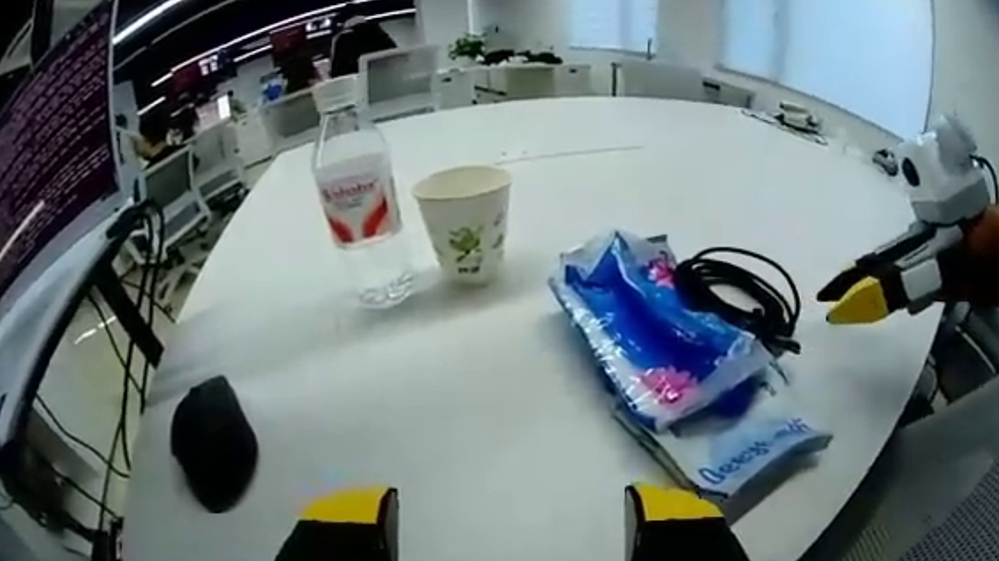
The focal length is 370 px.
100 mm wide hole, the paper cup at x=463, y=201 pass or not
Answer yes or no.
yes
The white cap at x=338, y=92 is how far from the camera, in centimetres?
From where the picture was taken, the white cap at x=338, y=92 is about 18.0 cm away.
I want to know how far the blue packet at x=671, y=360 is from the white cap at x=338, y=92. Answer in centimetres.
The real-world distance between the blue packet at x=671, y=360 and the white cap at x=338, y=92 is approximately 25.7 cm.
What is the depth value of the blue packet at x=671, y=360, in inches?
From where the picture was taken, the blue packet at x=671, y=360 is about 7.7 in away.
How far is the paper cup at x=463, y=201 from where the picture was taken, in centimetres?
Measured from the camera, the paper cup at x=463, y=201 is 24.1 cm away.
